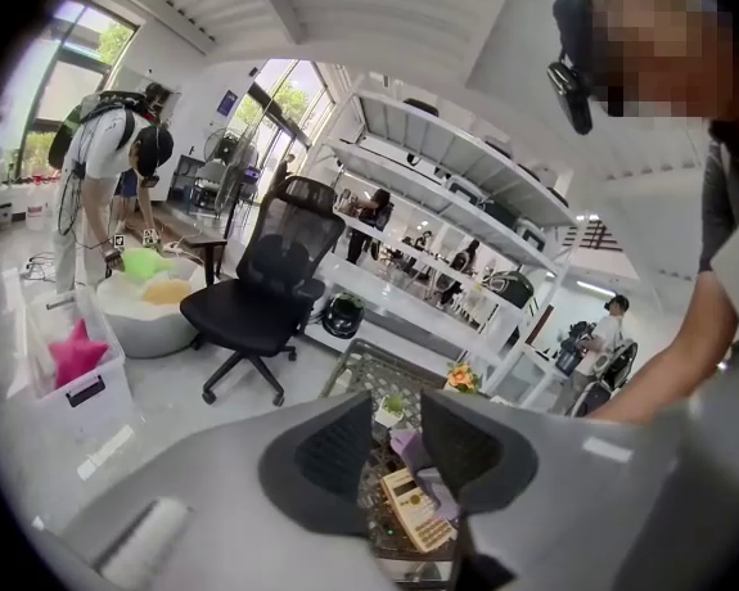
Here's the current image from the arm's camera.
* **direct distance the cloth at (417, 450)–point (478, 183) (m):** 1.917
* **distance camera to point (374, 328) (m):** 1.879
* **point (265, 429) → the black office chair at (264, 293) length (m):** 1.139
